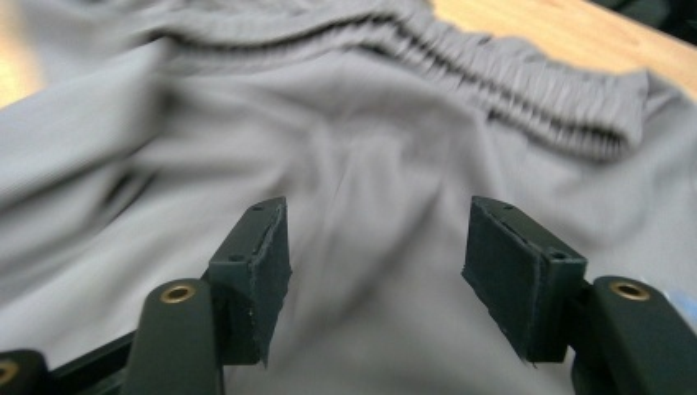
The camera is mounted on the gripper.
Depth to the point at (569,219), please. 0.188 metres
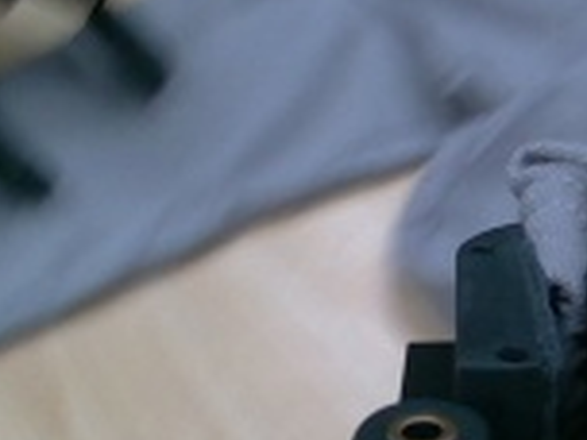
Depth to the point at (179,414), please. 0.280 metres
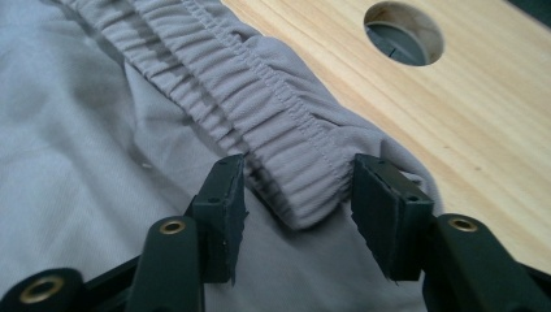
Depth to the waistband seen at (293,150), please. 0.101 metres
